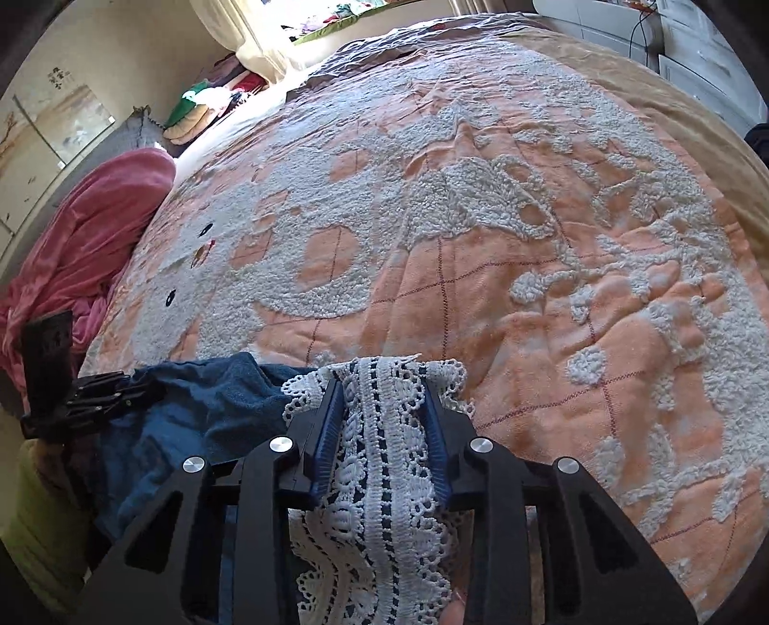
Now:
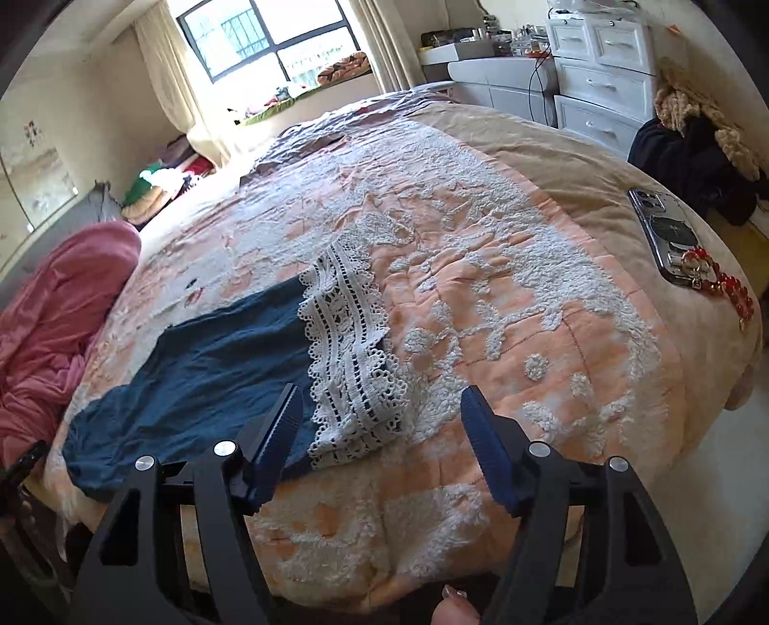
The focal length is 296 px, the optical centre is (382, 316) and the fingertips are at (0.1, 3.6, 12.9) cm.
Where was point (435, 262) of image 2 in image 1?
[598, 306]
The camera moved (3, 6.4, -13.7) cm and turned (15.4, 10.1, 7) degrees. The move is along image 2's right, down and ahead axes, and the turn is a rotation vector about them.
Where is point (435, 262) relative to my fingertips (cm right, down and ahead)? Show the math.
Match in image 1: (598, 306)
Lens distortion: large, but it mostly cancels out here
Corrected for the turn = (598, 306) rotated by (-15.4, -10.1, -7) degrees = (531, 362)
Parallax in y = 362 - 262 = 100 px
Pixels from centre = 362 - 316 = 46 px
Depth = (focal length × move down - pixels from centre × move ahead) / parallax = (296 × 6.4 - 46 × (-13.7)) / 100 = (1894.4 - (-630.2)) / 100 = 2524.6 / 100 = 25.2 cm
Right of the camera = (x - centre x) × depth / focal length = (435 - 382) × 25.2 / 296 = 4.5 cm
Down from the camera = (y - centre y) × depth / focal length = (262 - 316) × 25.2 / 296 = -4.6 cm
Offset = (right, down, depth) - fingertips = (4.5, -4.6, 25.2) - (0.1, 3.6, 12.9) = (4.4, -8.2, 12.3) cm
If I closed now, would that point be between the fingertips? no
